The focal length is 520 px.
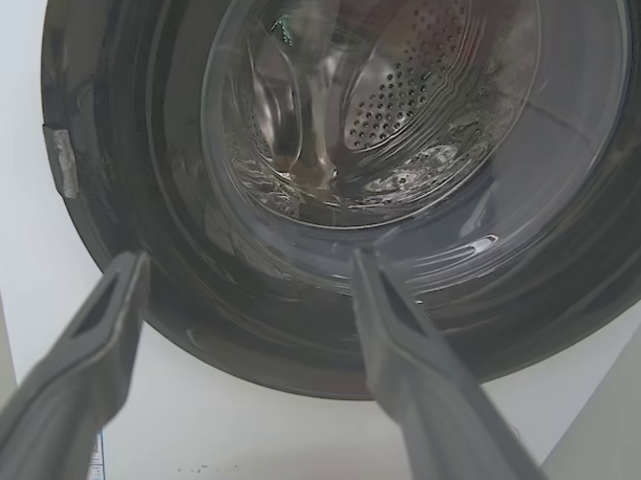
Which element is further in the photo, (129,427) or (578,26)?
(129,427)

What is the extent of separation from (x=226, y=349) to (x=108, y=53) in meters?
0.249

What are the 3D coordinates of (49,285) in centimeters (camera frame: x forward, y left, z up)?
(40.0, 22.2, -3.8)

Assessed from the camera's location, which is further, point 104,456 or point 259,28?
point 104,456

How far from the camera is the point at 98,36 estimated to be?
284 millimetres

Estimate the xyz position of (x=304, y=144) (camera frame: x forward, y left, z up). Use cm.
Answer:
(43.0, 1.4, 8.0)

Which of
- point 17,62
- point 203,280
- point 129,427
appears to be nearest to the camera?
point 17,62

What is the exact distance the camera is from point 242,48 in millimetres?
352

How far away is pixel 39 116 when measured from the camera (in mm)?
327

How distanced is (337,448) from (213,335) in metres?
0.257

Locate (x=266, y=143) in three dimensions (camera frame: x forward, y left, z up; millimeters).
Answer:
(414, 44, 79)

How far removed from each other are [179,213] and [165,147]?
5.2 cm

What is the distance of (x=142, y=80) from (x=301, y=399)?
14.07 inches

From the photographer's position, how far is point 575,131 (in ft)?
1.371

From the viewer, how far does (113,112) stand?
0.311m

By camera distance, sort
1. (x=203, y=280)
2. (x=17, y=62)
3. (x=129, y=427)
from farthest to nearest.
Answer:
(x=129, y=427) > (x=203, y=280) > (x=17, y=62)

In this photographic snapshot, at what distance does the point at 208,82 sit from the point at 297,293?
186mm

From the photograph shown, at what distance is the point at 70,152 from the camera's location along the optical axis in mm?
312

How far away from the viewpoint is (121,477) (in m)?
0.558

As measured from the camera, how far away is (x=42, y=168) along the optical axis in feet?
1.137

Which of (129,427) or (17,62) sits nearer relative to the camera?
(17,62)

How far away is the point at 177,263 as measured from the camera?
381 mm

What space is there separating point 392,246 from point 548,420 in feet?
1.061
